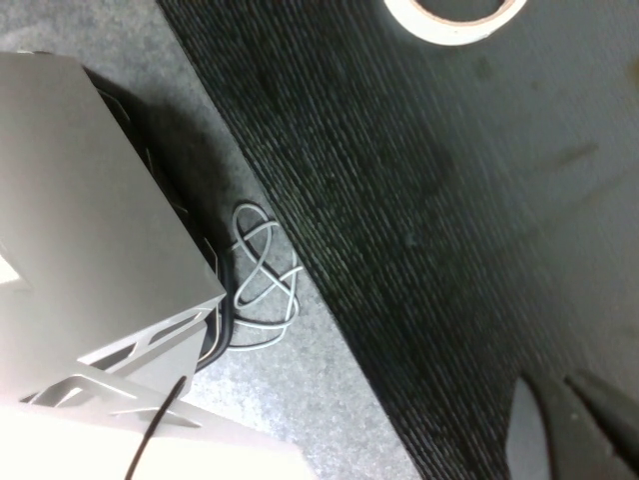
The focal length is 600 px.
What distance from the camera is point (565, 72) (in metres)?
0.384

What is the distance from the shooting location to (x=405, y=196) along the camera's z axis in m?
0.383

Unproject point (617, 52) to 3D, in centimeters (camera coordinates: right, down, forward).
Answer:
(19.4, -12.3, 38.5)

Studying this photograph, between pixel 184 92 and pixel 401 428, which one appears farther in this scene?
pixel 184 92

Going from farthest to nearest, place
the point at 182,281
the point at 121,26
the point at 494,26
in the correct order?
the point at 121,26, the point at 182,281, the point at 494,26

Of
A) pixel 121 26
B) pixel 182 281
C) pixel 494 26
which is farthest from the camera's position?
pixel 121 26

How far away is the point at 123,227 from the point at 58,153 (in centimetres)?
13.5

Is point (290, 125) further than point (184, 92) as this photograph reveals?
No

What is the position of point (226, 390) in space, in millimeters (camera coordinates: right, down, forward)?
(-205, 344, 1447)

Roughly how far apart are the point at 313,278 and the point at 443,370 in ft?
0.343

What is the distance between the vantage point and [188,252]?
104.3cm

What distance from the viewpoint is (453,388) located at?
1.294ft

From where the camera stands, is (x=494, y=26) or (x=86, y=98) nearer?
(x=494, y=26)

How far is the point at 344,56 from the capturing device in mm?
376

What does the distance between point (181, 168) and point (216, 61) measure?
97.8 cm

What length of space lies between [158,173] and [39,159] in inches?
18.01

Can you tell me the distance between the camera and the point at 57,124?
3.009ft

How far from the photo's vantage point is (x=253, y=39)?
371mm

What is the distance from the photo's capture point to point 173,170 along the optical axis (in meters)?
1.320

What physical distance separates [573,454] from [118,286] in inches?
28.94

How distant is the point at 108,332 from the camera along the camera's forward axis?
0.675m

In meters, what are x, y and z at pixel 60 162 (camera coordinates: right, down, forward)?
(-0.350, -0.118, 0.847)

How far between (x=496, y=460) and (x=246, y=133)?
0.880 ft
